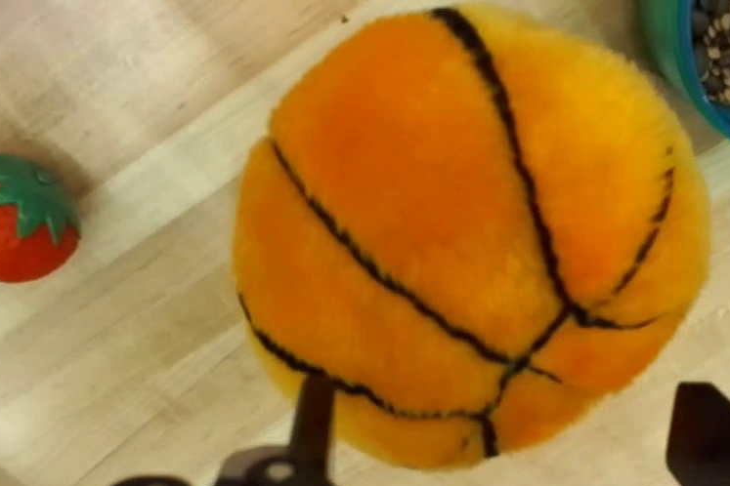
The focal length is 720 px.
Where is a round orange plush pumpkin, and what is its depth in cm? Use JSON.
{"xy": [415, 219], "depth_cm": 16.0}
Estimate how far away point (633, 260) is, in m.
0.165
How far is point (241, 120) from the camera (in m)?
0.270
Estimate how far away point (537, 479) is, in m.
0.376
